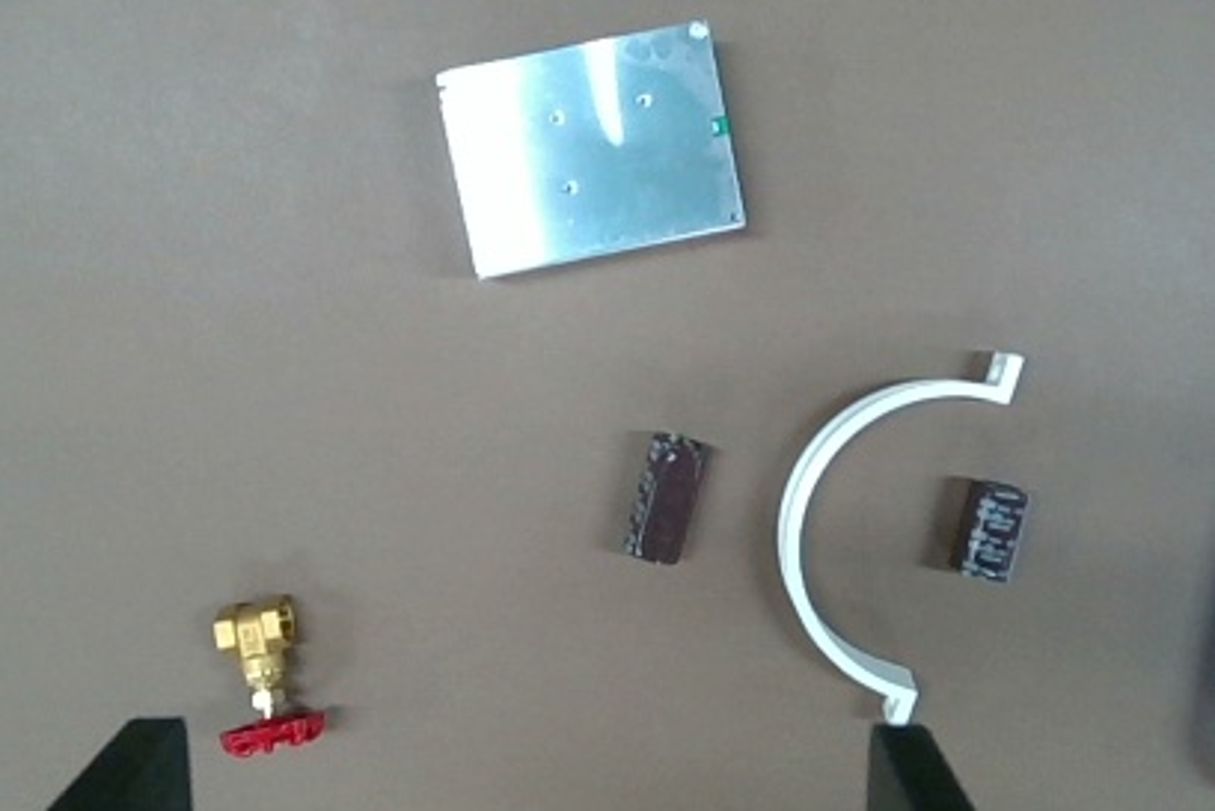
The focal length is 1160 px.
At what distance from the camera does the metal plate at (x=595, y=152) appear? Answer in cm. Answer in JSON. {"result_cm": 54.3}
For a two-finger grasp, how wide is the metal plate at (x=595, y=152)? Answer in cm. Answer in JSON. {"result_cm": 12.8}
